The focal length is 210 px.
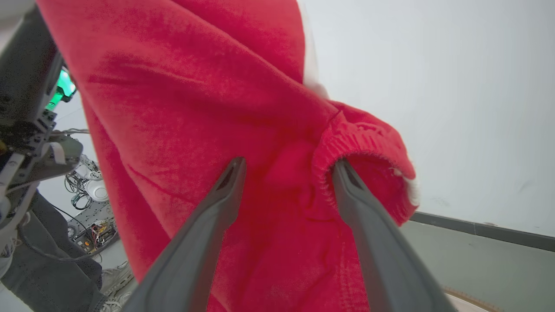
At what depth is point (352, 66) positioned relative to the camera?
49.6cm

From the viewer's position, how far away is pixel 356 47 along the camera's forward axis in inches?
18.75

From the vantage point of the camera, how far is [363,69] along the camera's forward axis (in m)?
0.488
